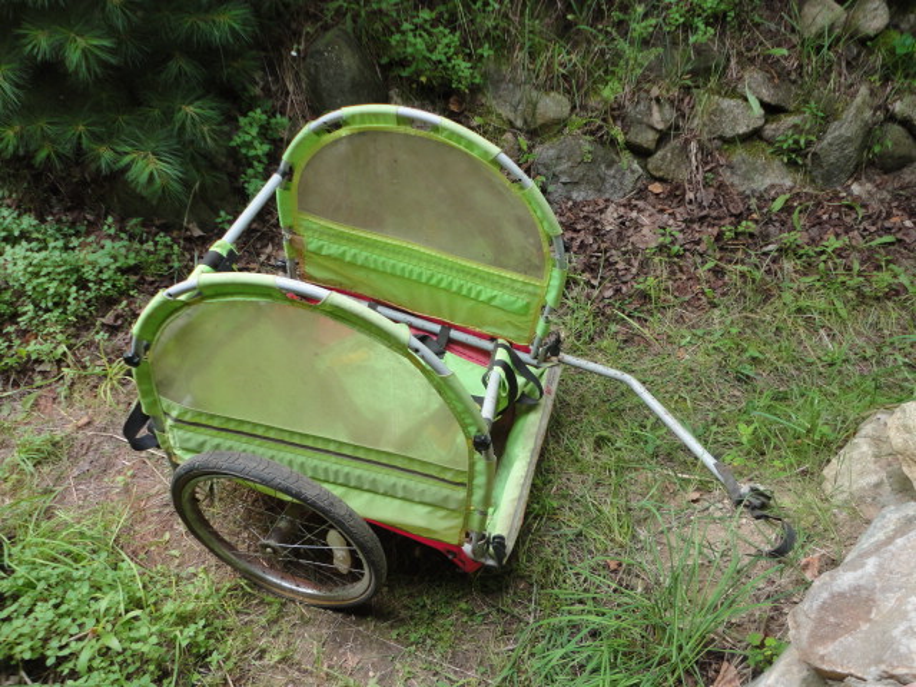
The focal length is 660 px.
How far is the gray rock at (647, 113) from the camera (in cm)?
406.6
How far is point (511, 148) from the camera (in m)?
4.176
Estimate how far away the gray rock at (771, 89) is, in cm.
402.3
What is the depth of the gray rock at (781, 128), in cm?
404.3
